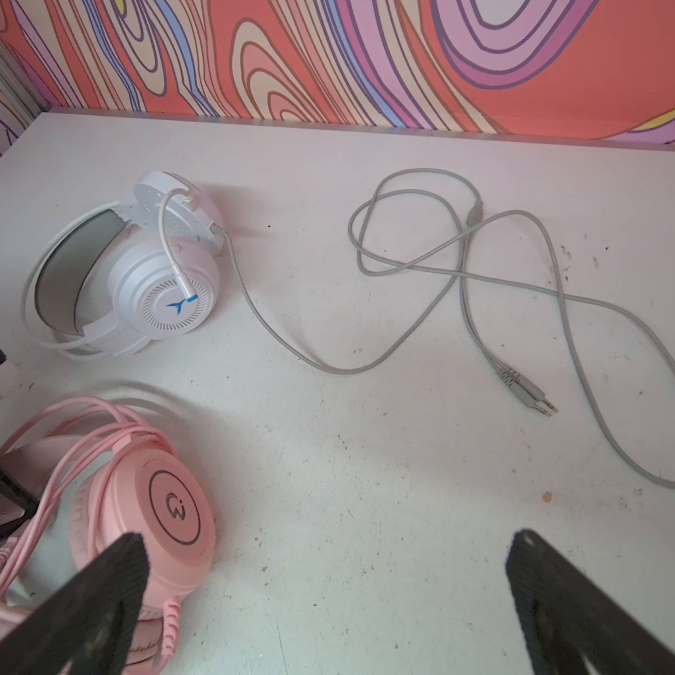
Query: If something struck the white headphones at x=136, y=280 on its right as seen in the photo, would the white headphones at x=136, y=280 move toward the edge or the middle of the frame?
Result: the edge
Query: Suppose a haze effect is added that grows stronger toward the top of the picture; which of the pink headphones at x=160, y=508 or the white headphones at x=136, y=280 looks hazier?
Result: the white headphones
Query: If the robot kept only the right half of the image, would the white headphones at x=136, y=280 still be visible?
Result: no
